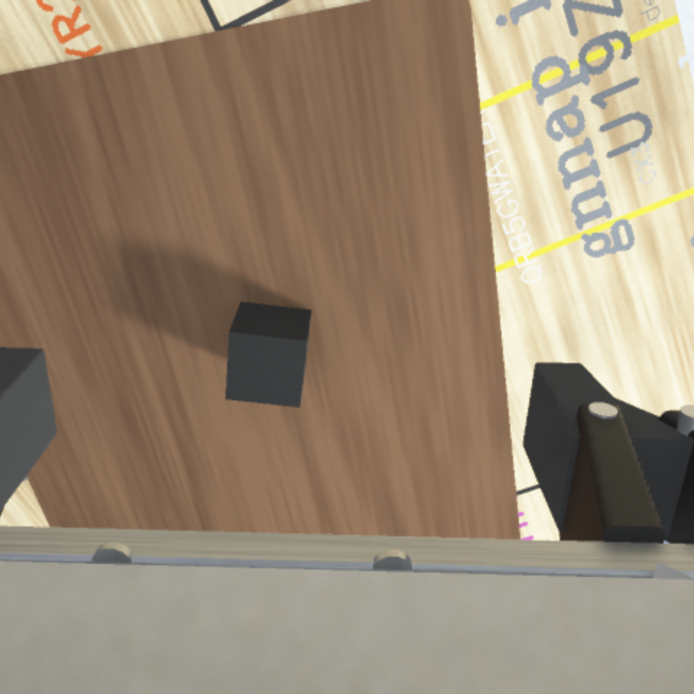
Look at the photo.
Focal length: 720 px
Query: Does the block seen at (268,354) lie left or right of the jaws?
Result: Left
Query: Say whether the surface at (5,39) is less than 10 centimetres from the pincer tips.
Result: No
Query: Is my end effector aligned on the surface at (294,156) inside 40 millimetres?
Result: Yes
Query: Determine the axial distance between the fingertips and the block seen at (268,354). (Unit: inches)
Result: Roughly 4.6 inches
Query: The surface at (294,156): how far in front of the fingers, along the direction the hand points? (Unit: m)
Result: Roughly 0.143 metres
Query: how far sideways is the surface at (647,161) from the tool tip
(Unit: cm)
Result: 12.1 centimetres to the right
